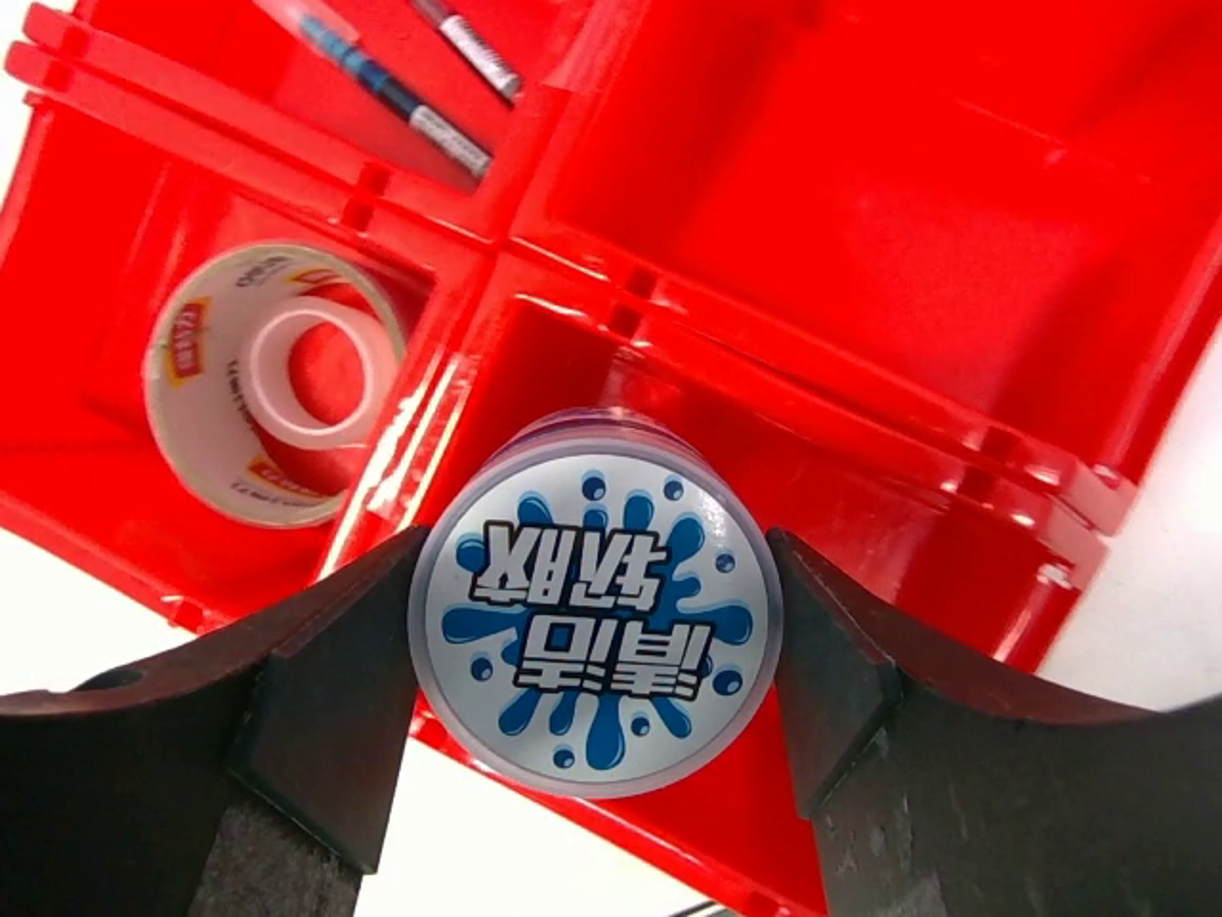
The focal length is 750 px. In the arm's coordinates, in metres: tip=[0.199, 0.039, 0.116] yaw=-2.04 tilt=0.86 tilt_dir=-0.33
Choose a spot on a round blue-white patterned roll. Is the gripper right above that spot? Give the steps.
Round blue-white patterned roll: at (596, 602)
Where the gripper would land: (598, 549)
Error right in the image ≈ 0.005 m
Error up in the image ≈ -0.005 m
Image right, in the arm's axes = (cos(yaw), sin(yaw)) = (cos(-2.04), sin(-2.04)) = (-0.452, -0.892)
Image up, in the arm's axes = (-sin(yaw), cos(yaw)) = (0.892, -0.452)
Move = error right × image right + error up × image up = 0.005 × (-0.452, -0.892) + (-0.005) × (0.892, -0.452) = (-0.007, -0.002) m
Target = tip + move = (0.199, 0.039) + (-0.007, -0.002) = (0.192, 0.037) m
Distance to move = √((-0.007)² + (-0.002)²) = 0.007 m
Lined up (within 0.02 m)? 0.007 < 0.02, so yes
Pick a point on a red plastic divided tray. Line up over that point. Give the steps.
Red plastic divided tray: at (888, 247)
Where the gripper would land: (598, 549)
Error right in the image ≈ 0.073 m
Error up in the image ≈ 0.083 m
Image right, in the arm's axes = (cos(yaw), sin(yaw)) = (cos(-2.04), sin(-2.04)) = (-0.452, -0.892)
Image up, in the arm's axes = (-sin(yaw), cos(yaw)) = (0.892, -0.452)
Move = error right × image right + error up × image up = 0.073 × (-0.452, -0.892) + 0.083 × (0.892, -0.452) = (0.041, -0.103) m
Target = tip + move = (0.199, 0.039) + (0.041, -0.103) = (0.240, -0.064) m
Distance to move = √(0.041² + (-0.103)²) = 0.111 m
Already lined up (within 0.02 m)? 0.111 ≥ 0.02, so no
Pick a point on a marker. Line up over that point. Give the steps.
Marker: at (434, 125)
Where the gripper would land: (598, 549)
Error right in the image ≈ -0.075 m
Error up in the image ≈ 0.127 m
Image right, in the arm's axes = (cos(yaw), sin(yaw)) = (cos(-2.04), sin(-2.04)) = (-0.452, -0.892)
Image up, in the arm's axes = (-sin(yaw), cos(yaw)) = (0.892, -0.452)
Move = error right × image right + error up × image up = -0.075 × (-0.452, -0.892) + 0.127 × (0.892, -0.452) = (0.147, 0.009) m
Target = tip + move = (0.199, 0.039) + (0.147, 0.009) = (0.346, 0.048) m
Distance to move = √(0.147² + 0.009²) = 0.147 m
Already lined up (within 0.02 m)? 0.147 ≥ 0.02, so no
